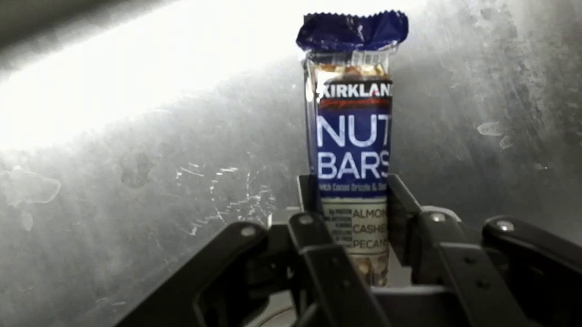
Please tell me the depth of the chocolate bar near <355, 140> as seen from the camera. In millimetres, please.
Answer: ~153 millimetres.
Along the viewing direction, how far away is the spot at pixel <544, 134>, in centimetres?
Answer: ~20.9 centimetres.
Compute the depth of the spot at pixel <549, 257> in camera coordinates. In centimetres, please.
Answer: ~10.9 centimetres.
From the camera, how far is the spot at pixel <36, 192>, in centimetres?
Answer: ~22.7 centimetres.
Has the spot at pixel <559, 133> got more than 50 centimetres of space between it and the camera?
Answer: No.
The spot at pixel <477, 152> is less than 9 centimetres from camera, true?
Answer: No.
